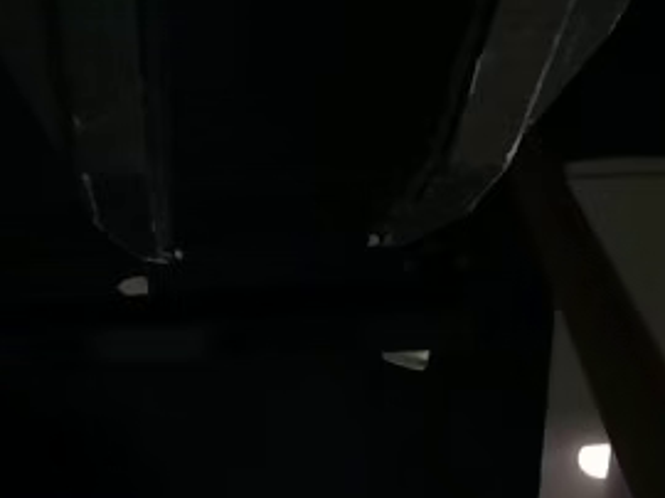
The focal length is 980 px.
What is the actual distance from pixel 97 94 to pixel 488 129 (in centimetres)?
3.3

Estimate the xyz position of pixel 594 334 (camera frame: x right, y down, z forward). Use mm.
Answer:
(147, 50, 594)

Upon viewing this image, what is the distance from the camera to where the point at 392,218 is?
0.107 meters

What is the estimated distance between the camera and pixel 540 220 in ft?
2.283

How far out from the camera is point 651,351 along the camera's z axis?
57.5 cm

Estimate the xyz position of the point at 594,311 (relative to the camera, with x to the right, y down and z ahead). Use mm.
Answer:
(149, 38, 603)

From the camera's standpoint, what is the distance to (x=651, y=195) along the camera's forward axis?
873 mm

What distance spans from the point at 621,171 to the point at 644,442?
0.373 m

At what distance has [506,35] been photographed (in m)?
0.079

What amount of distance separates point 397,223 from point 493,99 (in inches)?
1.04

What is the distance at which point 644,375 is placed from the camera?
1.835 ft

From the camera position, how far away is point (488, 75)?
8.1cm

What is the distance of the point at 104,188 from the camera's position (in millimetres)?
88

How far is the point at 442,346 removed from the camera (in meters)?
0.814

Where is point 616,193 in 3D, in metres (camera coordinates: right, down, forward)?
(0.230, -0.044, 0.872)
